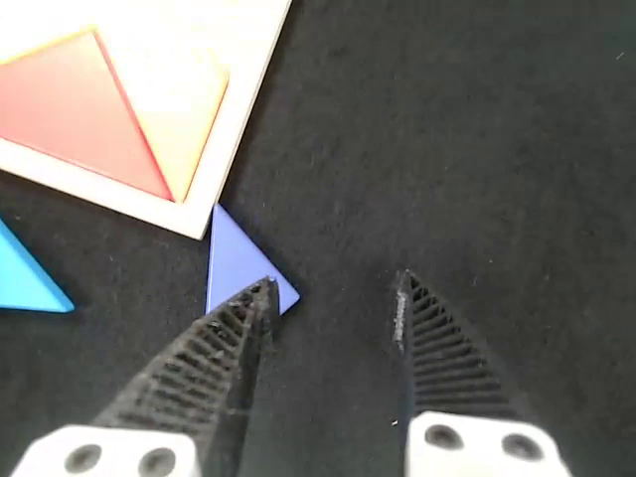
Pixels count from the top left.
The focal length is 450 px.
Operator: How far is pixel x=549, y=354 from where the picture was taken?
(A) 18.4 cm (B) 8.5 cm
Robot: (A)
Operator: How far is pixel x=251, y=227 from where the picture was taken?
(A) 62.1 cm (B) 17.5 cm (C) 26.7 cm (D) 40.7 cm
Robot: (B)
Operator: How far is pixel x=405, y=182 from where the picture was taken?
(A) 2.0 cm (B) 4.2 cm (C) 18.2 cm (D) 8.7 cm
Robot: (C)
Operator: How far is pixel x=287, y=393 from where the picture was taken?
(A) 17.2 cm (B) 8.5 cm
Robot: (A)
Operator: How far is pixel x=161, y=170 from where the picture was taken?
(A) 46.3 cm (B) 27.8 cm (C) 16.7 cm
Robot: (C)
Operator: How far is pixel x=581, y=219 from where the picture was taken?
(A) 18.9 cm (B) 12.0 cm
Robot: (A)
